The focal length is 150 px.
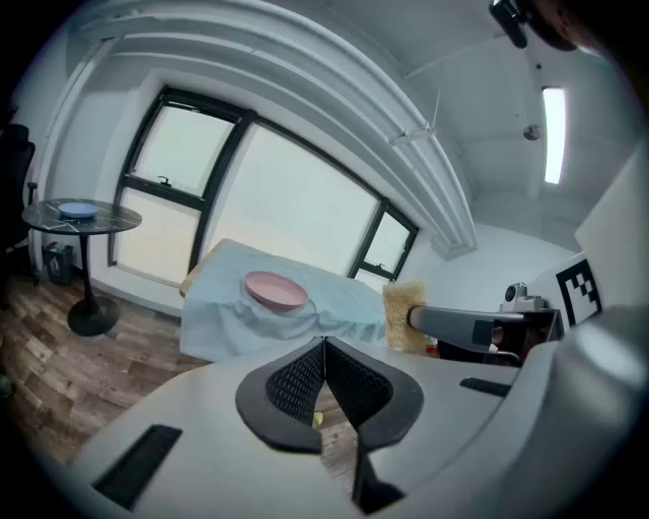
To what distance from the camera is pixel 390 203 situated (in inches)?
69.22

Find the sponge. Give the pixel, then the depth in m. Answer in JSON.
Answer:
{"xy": [405, 317], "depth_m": 0.137}

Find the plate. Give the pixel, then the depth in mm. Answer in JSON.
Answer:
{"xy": [276, 291], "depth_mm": 582}

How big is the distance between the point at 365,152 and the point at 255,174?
3.269 feet

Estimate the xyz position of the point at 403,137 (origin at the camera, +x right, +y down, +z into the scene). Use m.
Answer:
(0.596, -0.924, 0.897)

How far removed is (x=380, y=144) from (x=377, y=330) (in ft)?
4.828

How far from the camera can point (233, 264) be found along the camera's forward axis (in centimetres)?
62.4

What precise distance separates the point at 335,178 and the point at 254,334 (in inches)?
59.68

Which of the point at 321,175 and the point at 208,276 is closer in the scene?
the point at 208,276

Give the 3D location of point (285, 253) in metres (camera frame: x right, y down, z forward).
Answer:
(-0.384, -0.055, 1.494)

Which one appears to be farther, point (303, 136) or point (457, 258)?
point (457, 258)

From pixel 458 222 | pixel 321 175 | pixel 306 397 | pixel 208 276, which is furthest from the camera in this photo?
pixel 458 222

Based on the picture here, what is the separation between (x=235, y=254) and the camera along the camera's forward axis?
2.440 ft

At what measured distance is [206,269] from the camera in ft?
1.528

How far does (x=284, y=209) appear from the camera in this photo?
1.365 m

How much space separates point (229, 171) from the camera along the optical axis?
1078 mm

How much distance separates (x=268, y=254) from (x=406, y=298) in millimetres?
1031

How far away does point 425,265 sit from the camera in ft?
6.616

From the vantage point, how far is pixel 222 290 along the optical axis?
15.94 inches
